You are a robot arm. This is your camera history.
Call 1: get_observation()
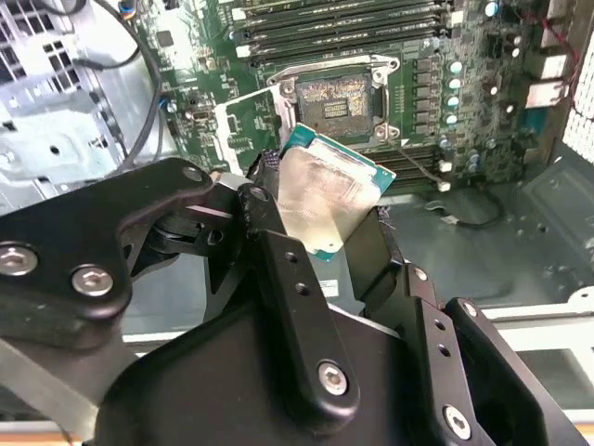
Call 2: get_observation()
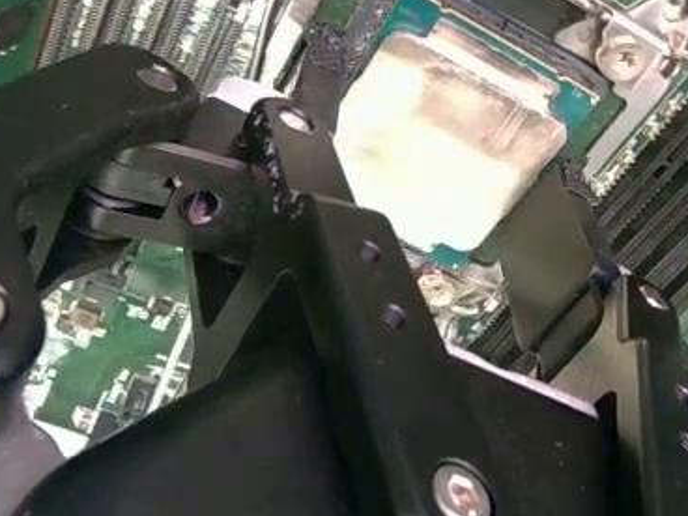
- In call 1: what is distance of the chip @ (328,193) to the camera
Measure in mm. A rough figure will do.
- 146 mm.
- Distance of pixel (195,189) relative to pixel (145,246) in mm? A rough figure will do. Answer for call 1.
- About 21 mm.
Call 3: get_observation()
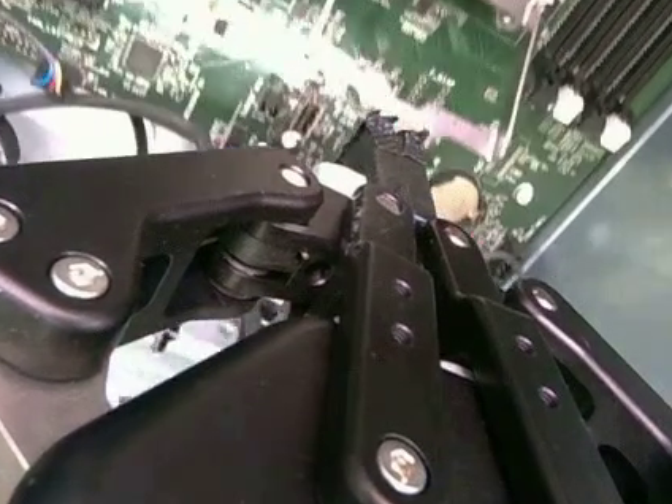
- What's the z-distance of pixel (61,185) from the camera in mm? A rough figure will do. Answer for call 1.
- About 268 mm from the camera.
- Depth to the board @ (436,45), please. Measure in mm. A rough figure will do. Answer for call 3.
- The depth is 207 mm.
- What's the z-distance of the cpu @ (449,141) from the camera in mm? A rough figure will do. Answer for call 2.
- 148 mm.
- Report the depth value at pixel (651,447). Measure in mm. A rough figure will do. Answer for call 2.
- The camera is 81 mm from pixel (651,447).
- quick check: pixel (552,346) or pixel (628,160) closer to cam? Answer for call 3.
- Pixel (552,346) is nearer.
